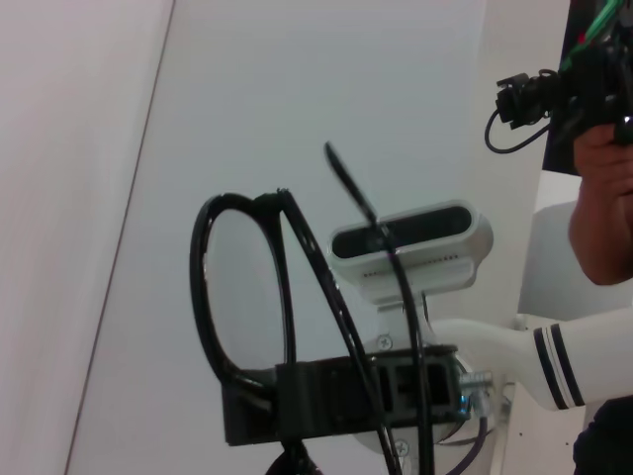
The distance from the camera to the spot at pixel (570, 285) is 96.7 inches.
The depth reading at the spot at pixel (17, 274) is 20.9 inches.
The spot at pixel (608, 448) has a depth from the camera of 34.8 inches.
